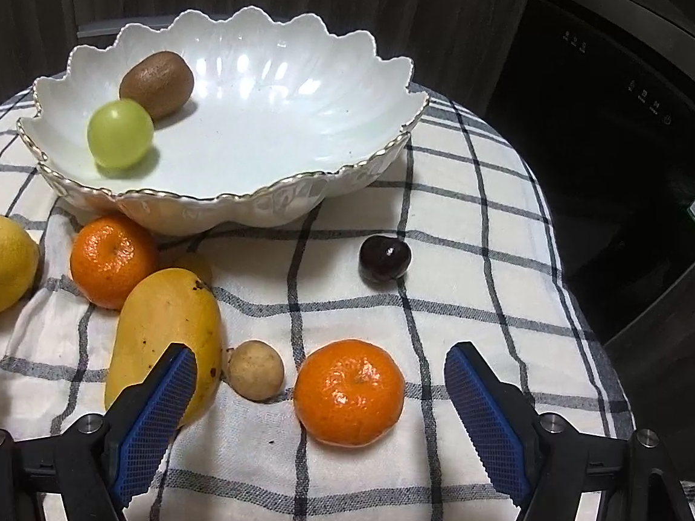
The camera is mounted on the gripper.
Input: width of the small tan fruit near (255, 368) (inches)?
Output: 1.0 inches
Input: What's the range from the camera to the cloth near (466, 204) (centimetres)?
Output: 26.8 centimetres
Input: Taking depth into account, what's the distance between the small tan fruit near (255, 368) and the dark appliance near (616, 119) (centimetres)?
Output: 54.8 centimetres
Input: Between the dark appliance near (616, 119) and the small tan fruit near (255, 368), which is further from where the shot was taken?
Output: the dark appliance
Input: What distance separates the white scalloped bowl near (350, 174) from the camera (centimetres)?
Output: 18.2 centimetres
